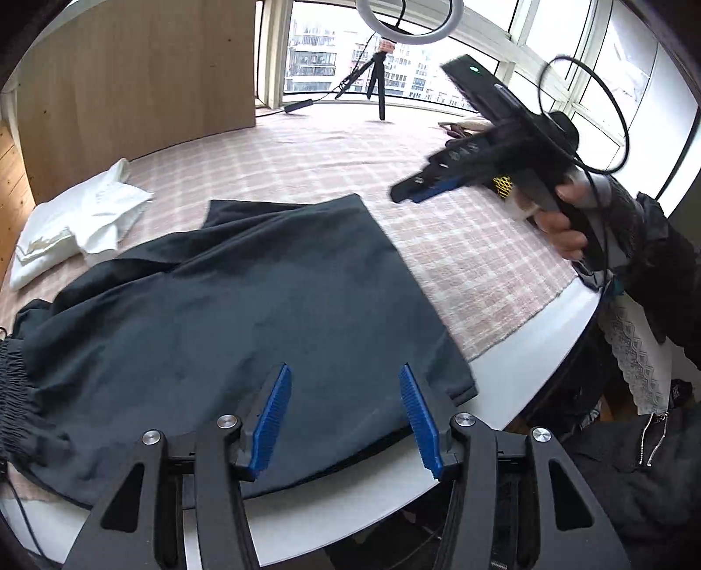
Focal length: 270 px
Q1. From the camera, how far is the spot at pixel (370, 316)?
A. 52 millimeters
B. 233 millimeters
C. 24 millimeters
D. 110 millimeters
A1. B

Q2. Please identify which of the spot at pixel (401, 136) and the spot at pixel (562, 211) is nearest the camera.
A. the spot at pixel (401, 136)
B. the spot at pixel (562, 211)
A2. B

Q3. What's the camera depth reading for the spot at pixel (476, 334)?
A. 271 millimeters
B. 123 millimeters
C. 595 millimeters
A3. A

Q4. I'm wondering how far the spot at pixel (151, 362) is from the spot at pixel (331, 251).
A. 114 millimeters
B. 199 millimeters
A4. B

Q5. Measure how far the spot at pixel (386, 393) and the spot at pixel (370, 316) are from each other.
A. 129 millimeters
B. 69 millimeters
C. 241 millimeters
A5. B

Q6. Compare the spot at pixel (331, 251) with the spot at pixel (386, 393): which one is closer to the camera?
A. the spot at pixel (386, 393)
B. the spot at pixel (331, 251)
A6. A

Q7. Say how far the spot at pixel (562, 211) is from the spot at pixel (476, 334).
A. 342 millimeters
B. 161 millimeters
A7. B

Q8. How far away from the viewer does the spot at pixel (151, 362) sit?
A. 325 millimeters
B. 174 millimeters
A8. B

